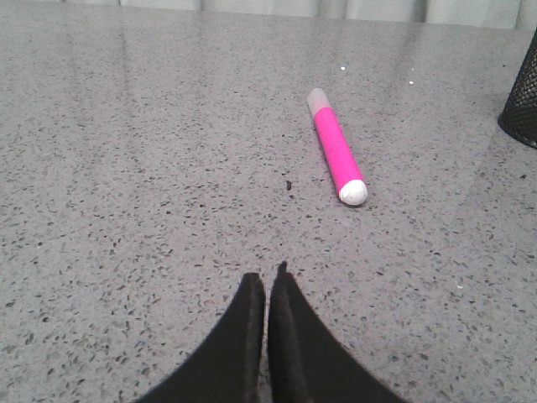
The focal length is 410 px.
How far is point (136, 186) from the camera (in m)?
0.225
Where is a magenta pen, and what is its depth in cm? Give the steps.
Position in the image: (336, 147)
Edge pixels: (323, 151), (347, 143)
Span in pixels = sqrt((347 - 323)^2 + (151 - 143)^2) = 25 px
Physical span: about 1.5 cm
Depth = focal length * physical span / span in pixels = 410 * 1.5 / 25 = 24.6 cm
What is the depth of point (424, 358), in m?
0.152
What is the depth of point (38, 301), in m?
0.162
